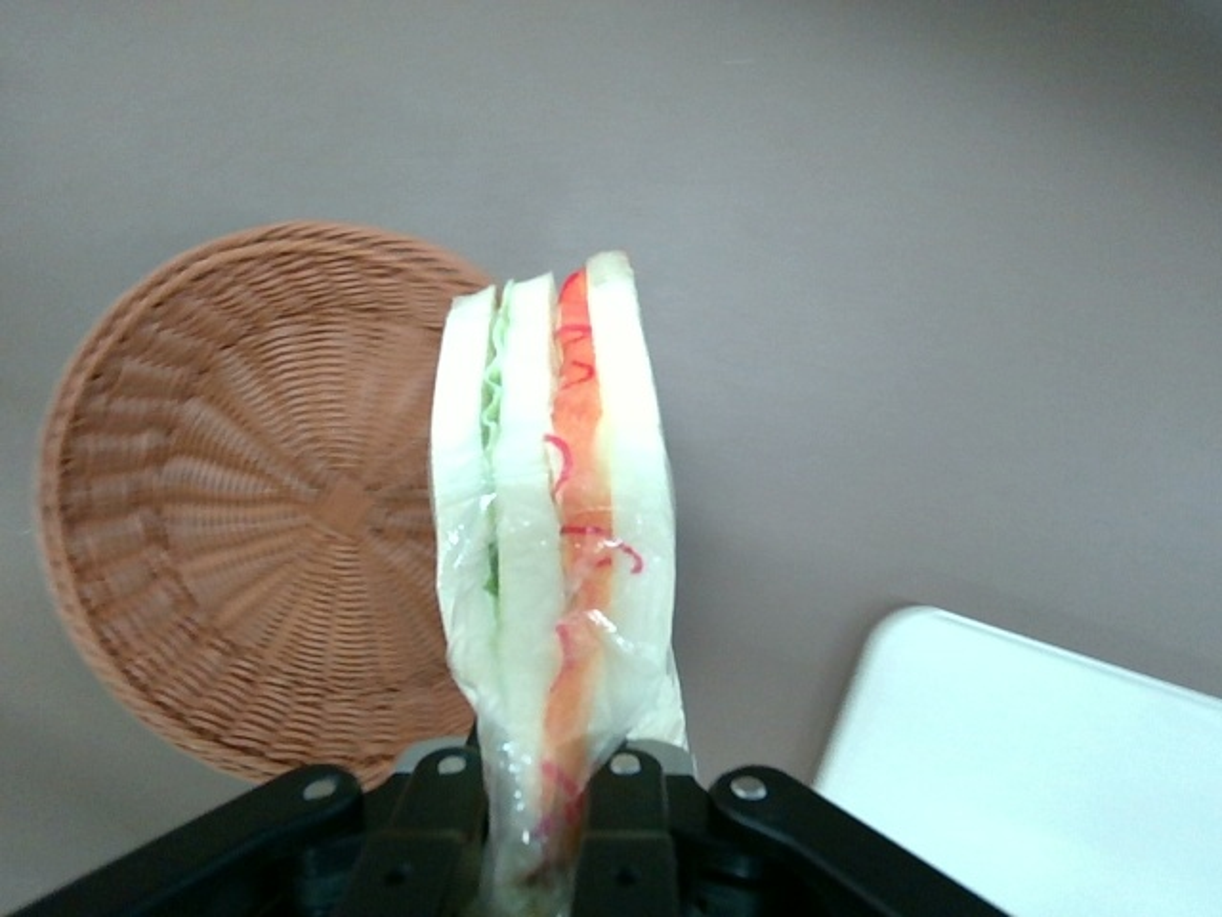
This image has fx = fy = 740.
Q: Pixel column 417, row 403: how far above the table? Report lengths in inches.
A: 0.6 inches
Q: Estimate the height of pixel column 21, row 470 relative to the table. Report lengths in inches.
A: 0.0 inches
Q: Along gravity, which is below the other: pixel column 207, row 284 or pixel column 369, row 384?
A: pixel column 369, row 384
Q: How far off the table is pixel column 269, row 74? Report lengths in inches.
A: 0.0 inches
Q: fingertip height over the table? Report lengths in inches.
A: 10.6 inches
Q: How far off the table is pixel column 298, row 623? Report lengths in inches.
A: 0.6 inches
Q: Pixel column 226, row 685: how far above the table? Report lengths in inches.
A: 1.1 inches
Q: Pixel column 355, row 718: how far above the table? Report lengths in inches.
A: 1.1 inches
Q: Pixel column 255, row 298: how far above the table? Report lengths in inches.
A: 1.2 inches
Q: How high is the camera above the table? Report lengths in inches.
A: 16.8 inches
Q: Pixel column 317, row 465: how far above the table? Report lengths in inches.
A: 0.6 inches
